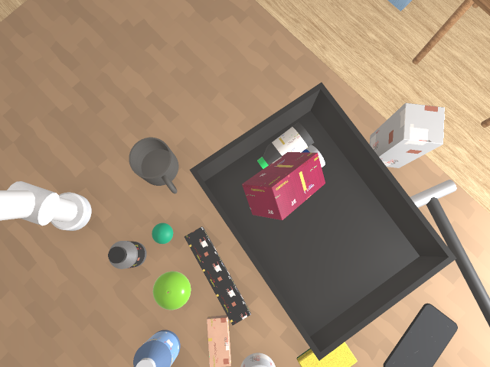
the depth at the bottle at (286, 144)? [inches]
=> Approx. 30.0 in.
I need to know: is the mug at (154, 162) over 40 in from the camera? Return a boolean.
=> False
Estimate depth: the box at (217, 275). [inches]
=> Approx. 30.4 in.
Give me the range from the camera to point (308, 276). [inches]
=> Approx. 31.6 in.
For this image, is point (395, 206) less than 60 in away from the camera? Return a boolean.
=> True
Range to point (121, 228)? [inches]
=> Approx. 32.4 in.
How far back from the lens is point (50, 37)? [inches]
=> Approx. 35.2 in.
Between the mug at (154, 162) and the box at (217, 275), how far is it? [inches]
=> Approx. 10.8 in.
